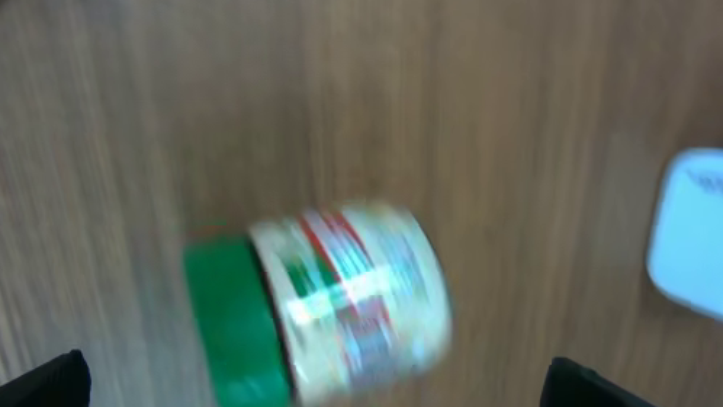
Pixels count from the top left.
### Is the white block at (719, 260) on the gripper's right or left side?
right

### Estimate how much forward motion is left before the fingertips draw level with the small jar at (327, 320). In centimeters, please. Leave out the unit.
5.1

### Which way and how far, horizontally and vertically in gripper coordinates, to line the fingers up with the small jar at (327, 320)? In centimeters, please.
right 0.4, down 2.5

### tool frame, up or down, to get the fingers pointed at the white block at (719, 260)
down

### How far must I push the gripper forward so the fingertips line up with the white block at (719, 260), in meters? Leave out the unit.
0.146

